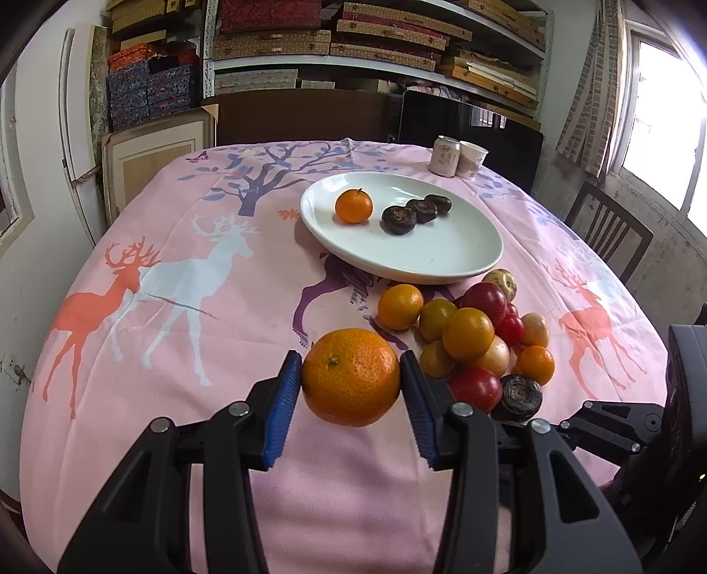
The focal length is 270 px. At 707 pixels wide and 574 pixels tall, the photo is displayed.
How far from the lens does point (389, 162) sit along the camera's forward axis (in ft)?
1.884

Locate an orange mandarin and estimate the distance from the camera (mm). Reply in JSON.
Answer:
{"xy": [351, 378], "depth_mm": 103}

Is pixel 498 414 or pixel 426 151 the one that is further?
pixel 426 151

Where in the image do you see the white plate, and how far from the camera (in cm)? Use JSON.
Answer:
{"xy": [441, 256], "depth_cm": 30.1}

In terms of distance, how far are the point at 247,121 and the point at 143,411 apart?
4.136 feet

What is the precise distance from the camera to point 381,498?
0.124 m

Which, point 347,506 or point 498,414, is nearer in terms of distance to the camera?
point 347,506

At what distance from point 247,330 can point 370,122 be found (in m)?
1.262

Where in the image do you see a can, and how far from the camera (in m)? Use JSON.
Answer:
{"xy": [443, 156], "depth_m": 0.531}

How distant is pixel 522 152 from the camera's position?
1.218 m

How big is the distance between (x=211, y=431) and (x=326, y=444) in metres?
0.105

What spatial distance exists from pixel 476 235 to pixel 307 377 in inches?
12.42

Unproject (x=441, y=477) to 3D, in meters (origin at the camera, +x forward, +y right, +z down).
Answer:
(0.134, 0.057, 0.117)

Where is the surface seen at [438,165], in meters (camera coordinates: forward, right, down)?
(0.552, 0.202, -0.286)

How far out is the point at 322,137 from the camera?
113.2cm

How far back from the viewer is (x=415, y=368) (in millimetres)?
104

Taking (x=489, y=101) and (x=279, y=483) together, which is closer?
(x=279, y=483)

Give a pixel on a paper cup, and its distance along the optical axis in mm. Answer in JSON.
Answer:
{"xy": [471, 159], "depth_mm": 532}

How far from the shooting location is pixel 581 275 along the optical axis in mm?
331

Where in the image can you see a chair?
(613, 230)

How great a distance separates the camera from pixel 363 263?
0.234 m

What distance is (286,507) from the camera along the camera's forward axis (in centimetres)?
11.3
